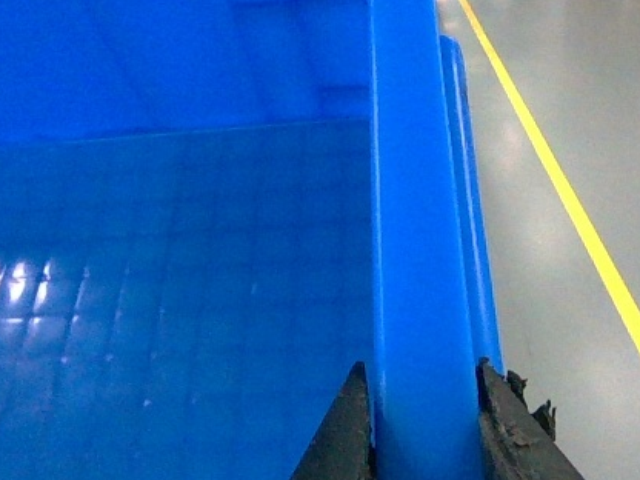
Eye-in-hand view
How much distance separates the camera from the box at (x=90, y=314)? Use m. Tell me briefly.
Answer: 0.293 meters, roughly.
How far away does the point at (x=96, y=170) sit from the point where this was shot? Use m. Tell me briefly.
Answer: 0.333 meters from the camera.
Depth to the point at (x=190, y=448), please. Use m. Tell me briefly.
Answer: 0.250 meters from the camera.
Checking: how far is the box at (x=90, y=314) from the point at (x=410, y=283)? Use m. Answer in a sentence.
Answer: I get 0.228 meters.
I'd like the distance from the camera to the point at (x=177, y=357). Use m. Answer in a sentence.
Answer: The point at (x=177, y=357) sits about 0.273 meters away.
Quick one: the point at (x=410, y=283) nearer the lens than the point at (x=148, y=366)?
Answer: Yes
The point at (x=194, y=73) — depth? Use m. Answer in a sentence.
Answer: It's 0.297 meters away.
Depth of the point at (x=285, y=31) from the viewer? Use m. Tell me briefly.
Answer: Maybe 0.268 meters.
